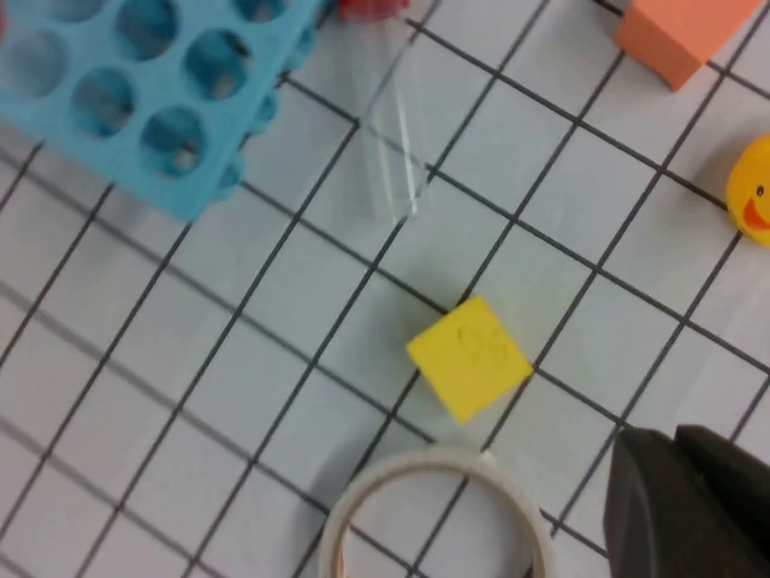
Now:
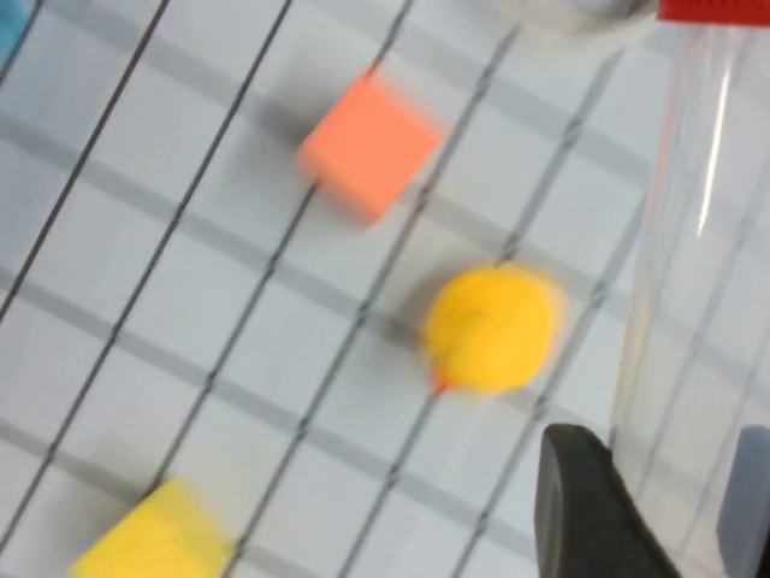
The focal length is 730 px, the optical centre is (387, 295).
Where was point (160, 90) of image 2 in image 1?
out of view
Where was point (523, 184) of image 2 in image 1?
out of view
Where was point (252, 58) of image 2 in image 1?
out of view
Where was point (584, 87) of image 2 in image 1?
out of view
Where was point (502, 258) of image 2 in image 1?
out of view
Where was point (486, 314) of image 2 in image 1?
out of view
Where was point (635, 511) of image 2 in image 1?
on the gripper
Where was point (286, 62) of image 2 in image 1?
out of view
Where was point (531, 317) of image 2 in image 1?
out of view
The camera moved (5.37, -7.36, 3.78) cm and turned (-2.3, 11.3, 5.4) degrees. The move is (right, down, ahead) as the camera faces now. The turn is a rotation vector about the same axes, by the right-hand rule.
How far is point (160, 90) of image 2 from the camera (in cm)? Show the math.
In image 1: out of view, so can't triangulate
Depth ≈ 28.6 cm
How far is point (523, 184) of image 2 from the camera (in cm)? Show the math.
In image 1: out of view, so can't triangulate
Depth ≈ 29.8 cm
